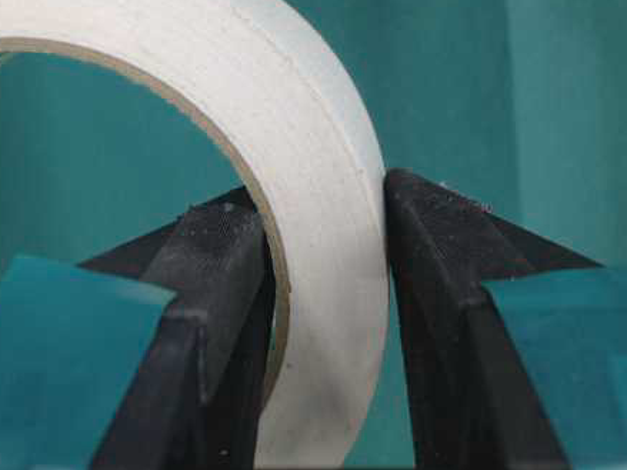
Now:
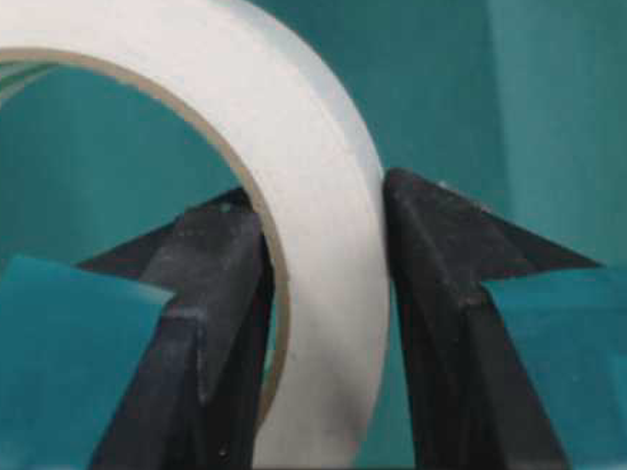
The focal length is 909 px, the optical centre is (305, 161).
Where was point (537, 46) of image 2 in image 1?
[553, 68]
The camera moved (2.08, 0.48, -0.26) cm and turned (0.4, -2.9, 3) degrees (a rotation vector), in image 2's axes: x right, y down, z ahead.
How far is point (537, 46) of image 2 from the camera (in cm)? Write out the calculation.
In image 1: (553, 68)
Lens distortion: small
Corrected for the turn = (553, 68) rotated by (-0.4, 2.9, -3) degrees = (598, 59)
Shift in x = 598 - 537 = 61 px
Pixels from centre = 598 - 305 = 293 px
Depth = (focal length * move right - pixels from centre * move ahead) / shift = (909 * 2.08 - 293 * (-0.26)) / 61 = (1890.72 - (-76.18)) / 61 = 1966.9 / 61 = 32.2 cm
